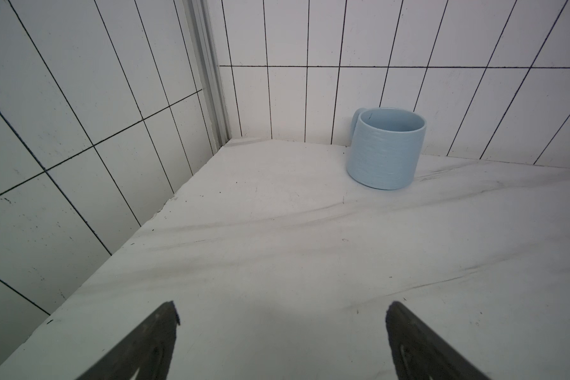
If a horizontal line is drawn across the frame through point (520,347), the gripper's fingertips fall above it.
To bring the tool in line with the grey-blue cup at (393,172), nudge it right.
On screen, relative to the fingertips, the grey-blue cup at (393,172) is higher.
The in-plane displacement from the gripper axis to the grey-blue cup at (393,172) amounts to 168 millimeters to the right and 26 millimeters down.
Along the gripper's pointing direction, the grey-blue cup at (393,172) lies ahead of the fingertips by 212 millimeters.
